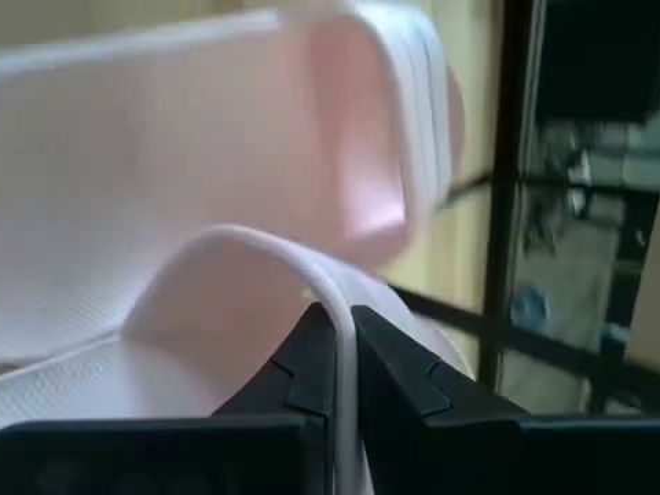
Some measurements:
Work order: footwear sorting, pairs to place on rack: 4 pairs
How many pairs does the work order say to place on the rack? 4 pairs
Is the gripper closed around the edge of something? Yes, it is.
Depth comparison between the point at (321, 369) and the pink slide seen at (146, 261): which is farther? the pink slide seen at (146, 261)
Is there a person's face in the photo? No, there isn't.
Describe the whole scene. Black gripper fingers at the bottom are pinching the curved edge of a pale pink item that looks like a slide sandal, with a similar one just above it. Behind them are a pale yellowish surface and a dark frame. On the right, the background opens onto a blurry, cluttered room.
